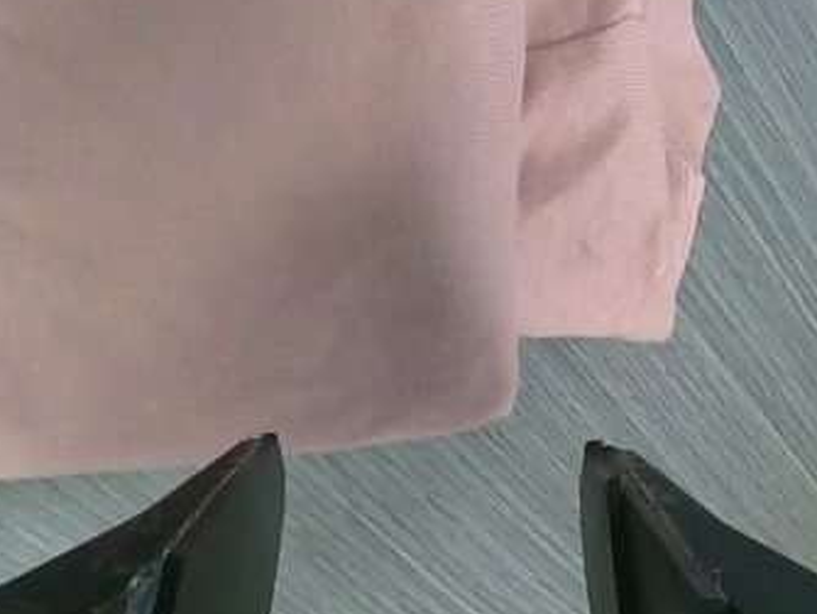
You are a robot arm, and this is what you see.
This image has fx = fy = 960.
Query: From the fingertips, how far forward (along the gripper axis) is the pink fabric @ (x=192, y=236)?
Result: I'd say 0.041 m.
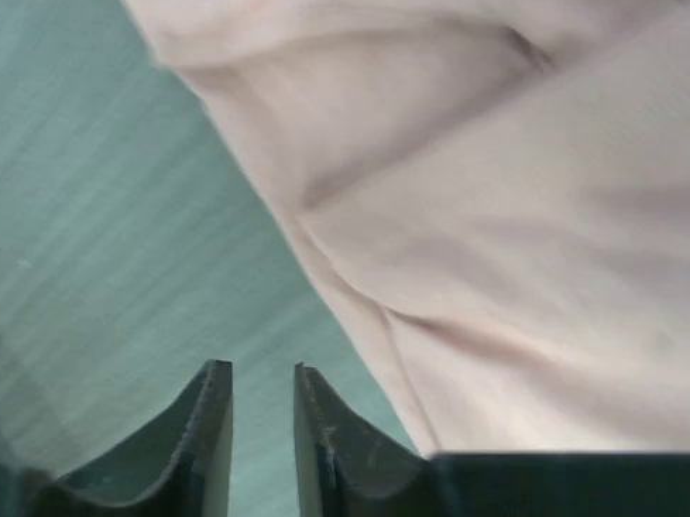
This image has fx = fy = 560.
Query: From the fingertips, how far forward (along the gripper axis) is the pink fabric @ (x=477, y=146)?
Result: I'd say 0.075 m.
